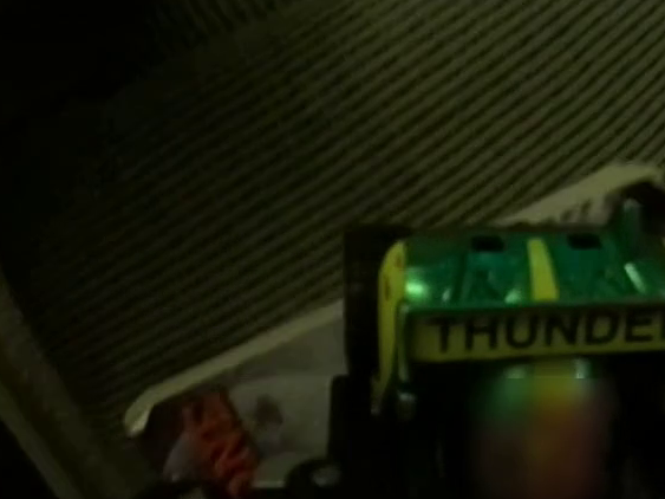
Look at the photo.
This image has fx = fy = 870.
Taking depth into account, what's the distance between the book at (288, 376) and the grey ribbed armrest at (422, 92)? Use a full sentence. The 3D distance between the book at (288, 376) and the grey ribbed armrest at (422, 92) comes to 10.0 cm.
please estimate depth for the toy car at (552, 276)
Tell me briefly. The depth of the toy car at (552, 276) is 14.6 cm.
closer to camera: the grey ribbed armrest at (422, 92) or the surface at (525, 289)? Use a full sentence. From the camera's viewpoint, the closer of the grey ribbed armrest at (422, 92) and the surface at (525, 289) is the surface at (525, 289).
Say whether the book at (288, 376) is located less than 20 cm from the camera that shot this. No
